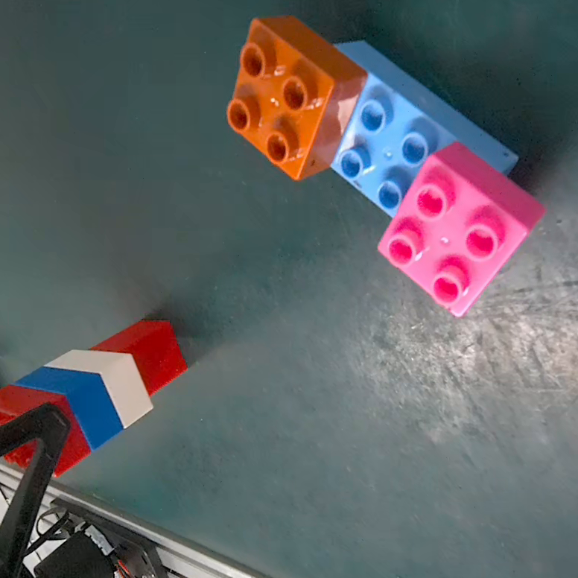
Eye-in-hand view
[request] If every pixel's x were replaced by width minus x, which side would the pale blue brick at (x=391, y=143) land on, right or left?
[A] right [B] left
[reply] [B]
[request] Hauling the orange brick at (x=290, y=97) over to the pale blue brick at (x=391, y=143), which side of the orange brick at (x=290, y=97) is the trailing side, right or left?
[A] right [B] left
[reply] [B]
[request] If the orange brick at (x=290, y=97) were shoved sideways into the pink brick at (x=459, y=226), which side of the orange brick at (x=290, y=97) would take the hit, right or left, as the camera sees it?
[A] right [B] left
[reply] [A]
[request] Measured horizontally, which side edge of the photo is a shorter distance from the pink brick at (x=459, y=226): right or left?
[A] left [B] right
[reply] [B]
